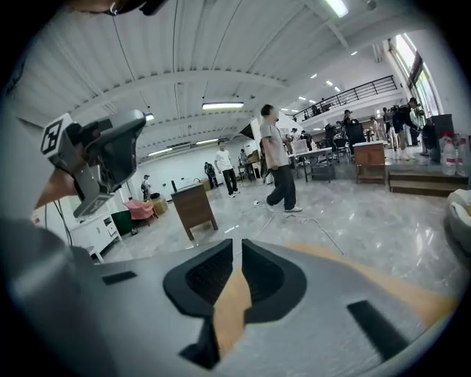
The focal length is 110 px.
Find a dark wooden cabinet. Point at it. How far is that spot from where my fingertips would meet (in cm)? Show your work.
Where the fingertips would meet: pixel (230, 236), depth ≈ 10.7 cm
Dark wooden cabinet: pixel (193, 208), depth ≈ 147.9 cm
Ahead = object depth − fingertip depth = 147.9 − 10.7 = 137.2 cm
Right of the fingertips ≈ -61.6 cm
Down from the fingertips ≈ 27.7 cm
Straight-line distance = √(ahead² + right² + down²) = √(137.2² + (-61.6)² + 27.7²) = 152.9 cm
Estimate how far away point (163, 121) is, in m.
2.825
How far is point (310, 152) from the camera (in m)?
2.345
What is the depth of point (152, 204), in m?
3.039
